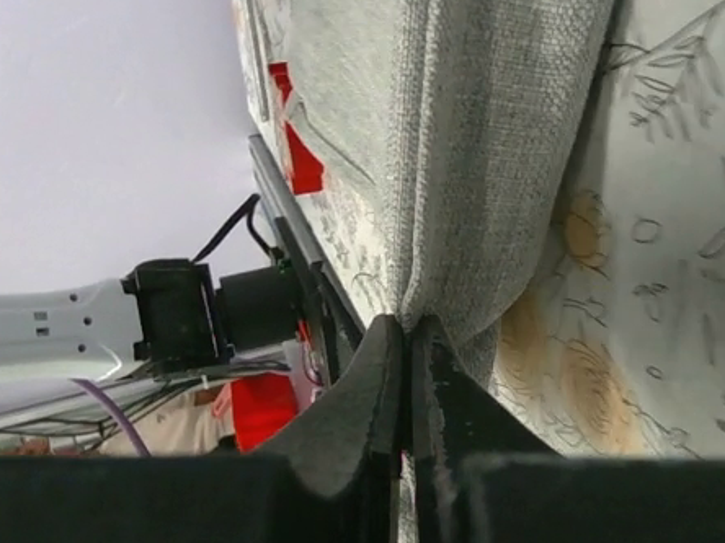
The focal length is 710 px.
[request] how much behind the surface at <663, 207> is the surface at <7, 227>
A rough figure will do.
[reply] The gap is 68 centimeters.
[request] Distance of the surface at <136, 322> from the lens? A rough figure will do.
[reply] Around 51 centimeters.
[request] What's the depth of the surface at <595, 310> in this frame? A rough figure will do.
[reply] The camera is 15 centimeters from the surface at <595, 310>.
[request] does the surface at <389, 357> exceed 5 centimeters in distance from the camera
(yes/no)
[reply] yes
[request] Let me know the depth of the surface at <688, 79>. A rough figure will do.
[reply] Somewhere near 10 centimeters.
